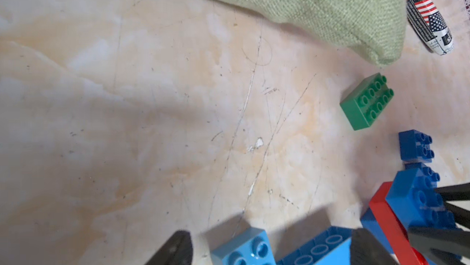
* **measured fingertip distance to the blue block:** 5.1in.
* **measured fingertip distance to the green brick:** 7.3in.
